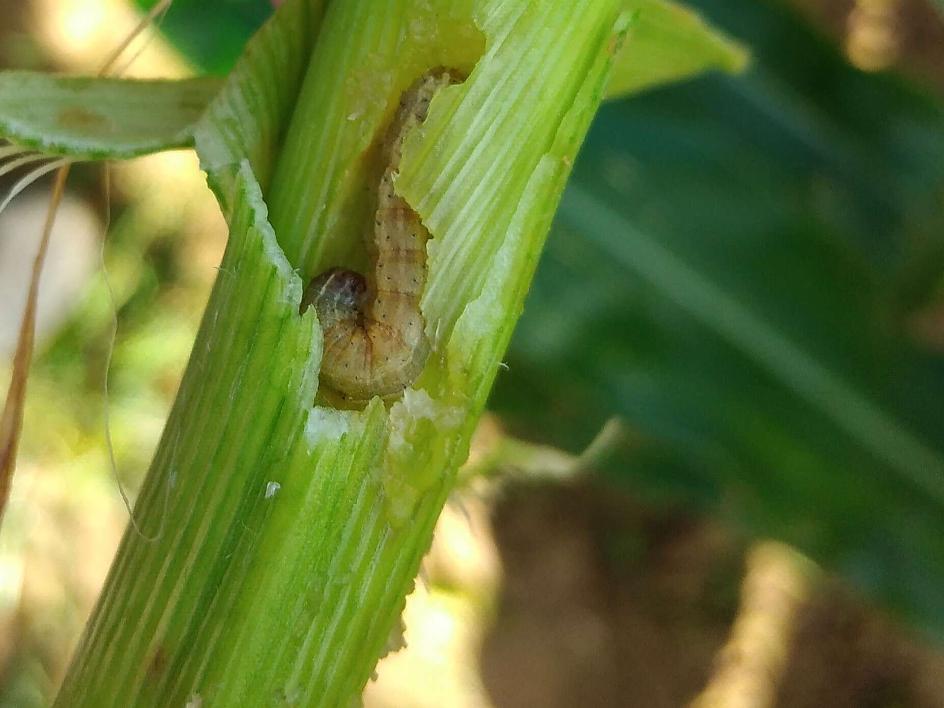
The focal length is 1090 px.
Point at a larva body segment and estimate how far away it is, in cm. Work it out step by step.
Position in the image: (395, 284)
Opposite edges: (356, 397), (427, 73)
Apparent size = sqrt((427 - 356)^2 + (397 - 73)^2) = 332 px
Actual size ≈ 2.2 cm
Distance = focal length * actual size / apparent size = 1090 * 2.2 / 332 = 7.2 cm
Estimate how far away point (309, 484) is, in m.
0.07
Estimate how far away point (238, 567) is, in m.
0.07
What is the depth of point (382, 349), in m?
0.07
